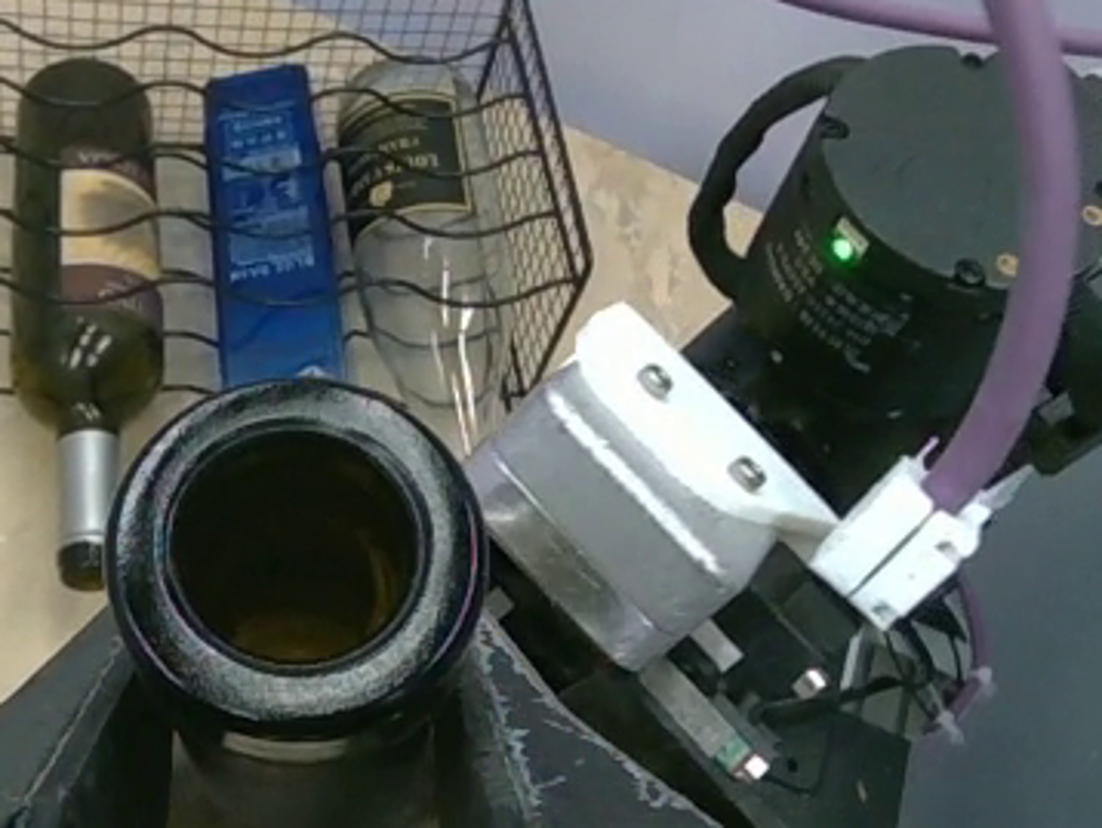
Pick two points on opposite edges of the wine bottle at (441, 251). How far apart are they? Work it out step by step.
Actual size: about 7.4 cm
Edge pixels: (355, 263), (496, 245)
Apparent size = sqrt((496 - 355)^2 + (263 - 245)^2) = 142 px
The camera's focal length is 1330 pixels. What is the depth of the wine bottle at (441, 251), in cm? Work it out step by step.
Depth = focal length * actual size / apparent size = 1330 * 7.4 / 142 = 69.3 cm
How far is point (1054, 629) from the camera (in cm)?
71.4
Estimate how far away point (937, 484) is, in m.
0.198
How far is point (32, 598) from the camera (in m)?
0.623
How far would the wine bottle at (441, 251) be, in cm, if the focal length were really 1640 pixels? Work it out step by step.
Depth = focal length * actual size / apparent size = 1640 * 7.4 / 142 = 85.5 cm
